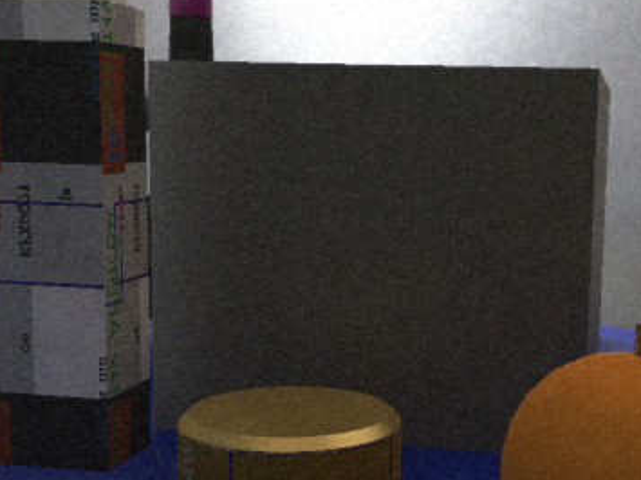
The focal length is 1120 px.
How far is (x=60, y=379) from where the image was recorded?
473 millimetres

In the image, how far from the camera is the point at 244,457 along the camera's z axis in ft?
1.30

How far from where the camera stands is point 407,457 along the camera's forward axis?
488mm

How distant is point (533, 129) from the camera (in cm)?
47.5

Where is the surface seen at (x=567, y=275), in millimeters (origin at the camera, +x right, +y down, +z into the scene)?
(107, 15, 477)

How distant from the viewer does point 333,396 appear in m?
0.46

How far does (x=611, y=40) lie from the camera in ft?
3.86

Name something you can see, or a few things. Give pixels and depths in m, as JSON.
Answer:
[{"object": "can", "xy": [289, 459], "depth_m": 0.393}, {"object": "box", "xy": [26, 228], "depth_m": 0.470}]

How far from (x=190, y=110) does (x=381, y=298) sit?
120mm

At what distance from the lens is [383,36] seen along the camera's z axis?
1419 millimetres

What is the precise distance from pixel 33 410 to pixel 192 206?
0.369 ft

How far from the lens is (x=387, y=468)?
414 mm

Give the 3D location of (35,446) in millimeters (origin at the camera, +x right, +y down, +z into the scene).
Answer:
(-117, 86, 479)

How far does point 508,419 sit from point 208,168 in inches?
6.89
